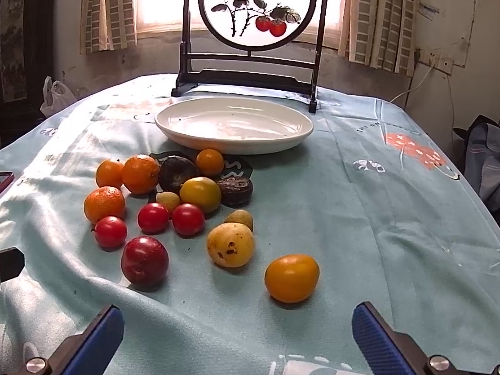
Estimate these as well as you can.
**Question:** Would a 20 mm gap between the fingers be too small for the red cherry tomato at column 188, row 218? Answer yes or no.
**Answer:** Yes.

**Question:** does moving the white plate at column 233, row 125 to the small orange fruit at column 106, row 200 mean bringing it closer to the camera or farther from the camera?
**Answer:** Closer.

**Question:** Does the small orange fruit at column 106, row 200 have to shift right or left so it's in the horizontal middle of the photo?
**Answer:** Right.

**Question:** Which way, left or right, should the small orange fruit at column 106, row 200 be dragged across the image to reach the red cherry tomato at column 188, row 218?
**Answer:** Right.

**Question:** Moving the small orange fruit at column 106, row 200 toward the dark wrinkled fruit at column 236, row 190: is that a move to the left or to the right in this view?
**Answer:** Right.

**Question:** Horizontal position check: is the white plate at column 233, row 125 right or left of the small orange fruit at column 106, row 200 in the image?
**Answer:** Right.

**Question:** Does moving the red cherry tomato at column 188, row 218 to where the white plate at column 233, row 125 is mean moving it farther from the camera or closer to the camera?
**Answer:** Farther.

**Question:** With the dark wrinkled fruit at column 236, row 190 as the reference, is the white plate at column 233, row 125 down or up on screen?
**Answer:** Up.

